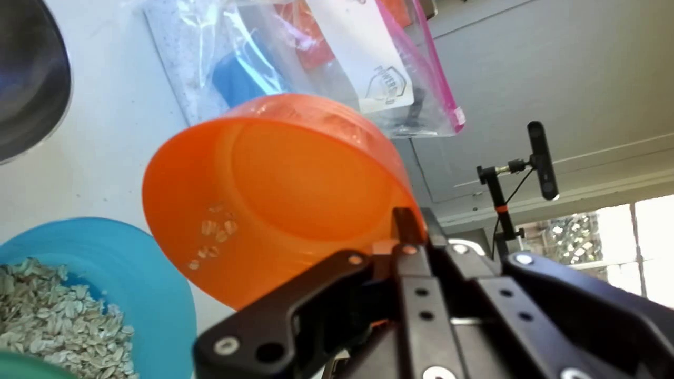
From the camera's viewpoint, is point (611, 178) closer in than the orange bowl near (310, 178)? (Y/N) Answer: N.
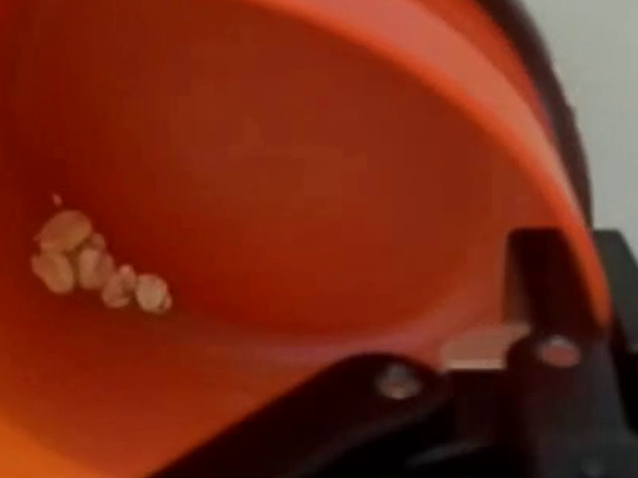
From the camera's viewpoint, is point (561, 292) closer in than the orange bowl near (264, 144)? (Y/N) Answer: Y.
